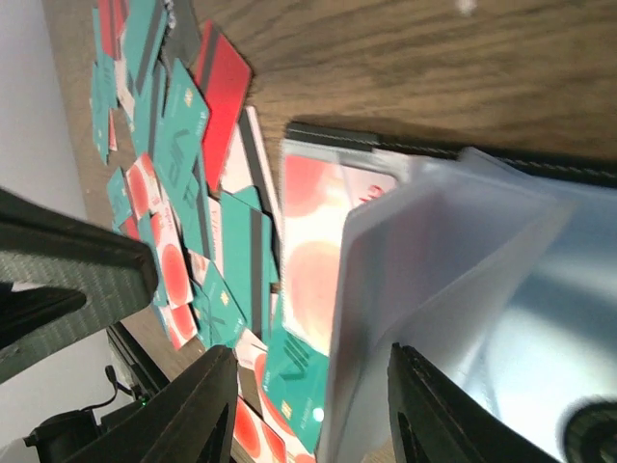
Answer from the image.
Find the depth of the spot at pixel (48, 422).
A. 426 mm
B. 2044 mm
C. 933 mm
A
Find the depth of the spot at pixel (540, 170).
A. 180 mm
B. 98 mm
B
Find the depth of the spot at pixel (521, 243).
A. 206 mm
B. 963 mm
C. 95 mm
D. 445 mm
C
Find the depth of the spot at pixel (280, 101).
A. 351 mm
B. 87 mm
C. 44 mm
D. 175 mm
D
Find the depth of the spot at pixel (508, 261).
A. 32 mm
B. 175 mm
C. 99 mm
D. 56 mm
C
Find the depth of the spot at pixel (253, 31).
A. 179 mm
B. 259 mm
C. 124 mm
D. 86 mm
A
